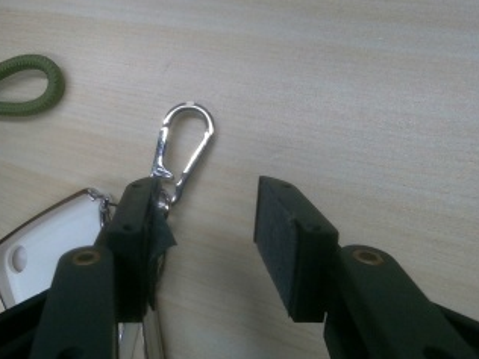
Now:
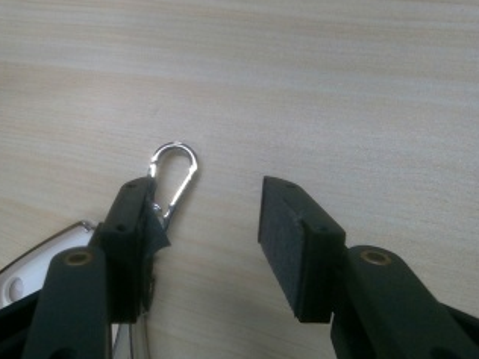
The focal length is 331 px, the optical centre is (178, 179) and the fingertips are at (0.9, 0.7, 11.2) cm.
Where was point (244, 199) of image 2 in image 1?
[264, 167]
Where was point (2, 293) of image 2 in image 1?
[5, 261]
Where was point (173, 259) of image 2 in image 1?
[186, 230]
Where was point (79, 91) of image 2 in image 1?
[80, 42]
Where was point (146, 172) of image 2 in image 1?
[157, 136]
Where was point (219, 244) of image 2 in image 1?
[234, 215]
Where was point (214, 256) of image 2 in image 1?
[228, 228]
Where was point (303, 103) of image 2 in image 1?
[336, 60]
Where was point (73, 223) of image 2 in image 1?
[78, 190]
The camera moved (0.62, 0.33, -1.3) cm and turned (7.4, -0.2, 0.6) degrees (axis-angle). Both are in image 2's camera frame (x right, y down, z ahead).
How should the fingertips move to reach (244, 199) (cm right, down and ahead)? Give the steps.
Same point in image 1: (264, 167)
Lens distortion: small
Corrected for the turn = (264, 167) rotated by (-7.4, 0.2, -0.6) degrees = (266, 209)
Parallax in x = 266 - 244 = 22 px
Pixels from centre = 266 - 178 = 88 px
Depth = (focal length × move right - pixels from centre × move ahead) / parallax = (331 × 0.62 - 88 × (-1.3)) / 22 = (205.22 - (-114.4)) / 22 = 319.62 / 22 = 14.5 cm
Right of the camera = (x - centre x) × depth / focal length = (244 - 178) × 14.5 / 331 = 2.9 cm
Down from the camera = (y - centre y) × depth / focal length = (199 - 179) × 14.5 / 331 = 0.9 cm
From the fingertips = (right, down, depth) - fingertips = (2.9, 0.9, 14.5) - (0.9, 0.7, 11.2) = (2.0, 0.2, 3.3) cm
Between the fingers? no
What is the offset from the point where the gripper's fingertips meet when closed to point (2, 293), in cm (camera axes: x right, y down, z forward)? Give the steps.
Same point in image 1: (5, 261)
Lens distortion: small
Corrected for the turn = (5, 261) rotated by (-7.4, 0.2, -0.6) degrees = (0, 310)
Parallax in y = 310 - 293 = 17 px
Pixels from centre = 310 - 179 = 131 px
Depth = (focal length × move down - pixels from centre × move ahead) / parallax = (331 × 0.33 - 131 × (-1.3)) / 17 = (109.23 - (-170.3)) / 17 = 279.53 / 17 = 16.4 cm
Right of the camera = (x - centre x) × depth / focal length = (2 - 178) × 16.4 / 331 = -8.7 cm
Down from the camera = (y - centre y) × depth / focal length = (293 - 179) × 16.4 / 331 = 5.6 cm
From the fingertips = (right, down, depth) - fingertips = (-8.7, 5.6, 16.4) - (0.9, 0.7, 11.2) = (-9.6, 4.9, 5.2) cm
Between the fingers? no
